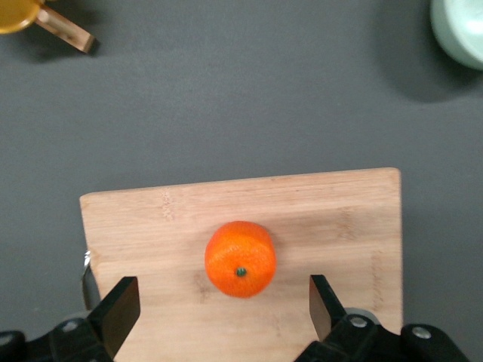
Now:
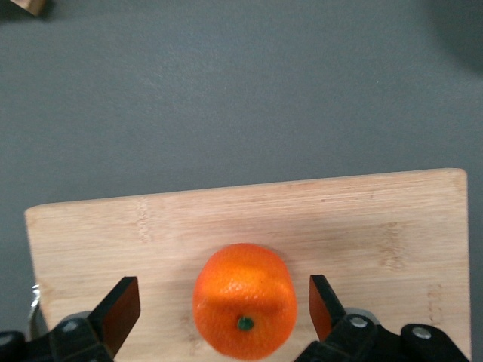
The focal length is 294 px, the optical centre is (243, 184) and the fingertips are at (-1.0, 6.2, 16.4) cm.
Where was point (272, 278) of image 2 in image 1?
[258, 243]
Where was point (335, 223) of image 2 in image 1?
[306, 207]
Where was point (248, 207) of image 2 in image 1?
[243, 195]
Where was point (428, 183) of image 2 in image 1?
[372, 178]
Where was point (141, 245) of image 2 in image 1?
[165, 222]
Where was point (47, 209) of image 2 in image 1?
[96, 196]
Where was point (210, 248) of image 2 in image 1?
[216, 224]
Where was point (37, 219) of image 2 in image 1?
[88, 203]
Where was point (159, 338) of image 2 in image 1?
[178, 290]
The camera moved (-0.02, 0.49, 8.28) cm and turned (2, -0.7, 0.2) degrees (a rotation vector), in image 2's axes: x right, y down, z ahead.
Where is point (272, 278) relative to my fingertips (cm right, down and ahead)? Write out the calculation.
Same point in image 1: (258, 243)
Lens distortion: small
Without the rotation = (258, 243) rotated by (-2, 0.7, -0.2) degrees = (262, 254)
Parallax in y = 254 − 278 = -24 px
Pixels from centre = 254 − 184 = 70 px
Depth = (focal length × move down − pixels from centre × move ahead) ÷ parallax = (294 × 0.49 − 70 × 8.28) ÷ (-24) = (144.06 − 579.6) ÷ (-24) = -435.54 ÷ (-24) = 18.1 cm
Right of the camera = (x − centre x) × depth ÷ focal length = (272 − 243) × 18.1 ÷ 294 = 1.8 cm
Down from the camera = (y − centre y) × depth ÷ focal length = (278 − 184) × 18.1 ÷ 294 = 5.8 cm
From the fingertips = (right, down, depth) − fingertips = (1.8, 5.8, 18.1) − (-1.0, 6.2, 16.4) = (2.8, -0.4, 1.7) cm
Would the fingertips close on that exact spot? no
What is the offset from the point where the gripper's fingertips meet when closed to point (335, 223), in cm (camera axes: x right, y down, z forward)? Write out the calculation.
Same point in image 1: (306, 207)
Lens distortion: small
Without the rotation = (306, 207) rotated by (-2, 0.7, -0.2) degrees = (310, 217)
Parallax in x = 310 − 335 = -25 px
Pixels from centre = 310 − 243 = 67 px
Depth = (focal length × move right − pixels from centre × move ahead) ÷ parallax = (294 × (-0.02) − 67 × 8.28) ÷ (-25) = (-5.88 − 554.76) ÷ (-25) = -560.64 ÷ (-25) = 22.4 cm
Right of the camera = (x − centre x) × depth ÷ focal length = (335 − 243) × 22.4 ÷ 294 = 7.0 cm
Down from the camera = (y − centre y) × depth ÷ focal length = (223 − 184) × 22.4 ÷ 294 = 3.0 cm
From the fingertips = (right, down, depth) − fingertips = (7.0, 3.0, 22.4) − (-1.0, 6.2, 16.4) = (8.0, -3.2, 6.0) cm
Would the fingertips close on that exact spot? no
